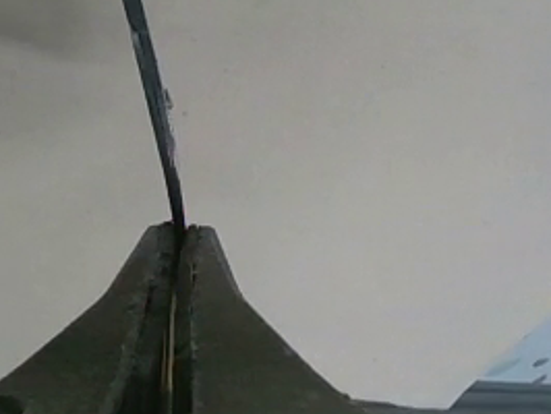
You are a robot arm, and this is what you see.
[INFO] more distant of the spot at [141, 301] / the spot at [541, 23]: The spot at [541, 23].
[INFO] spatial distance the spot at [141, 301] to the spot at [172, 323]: 7 mm.
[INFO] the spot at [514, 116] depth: 242 mm.
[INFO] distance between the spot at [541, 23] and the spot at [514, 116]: 36 mm.
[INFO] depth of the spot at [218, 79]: 187 mm.
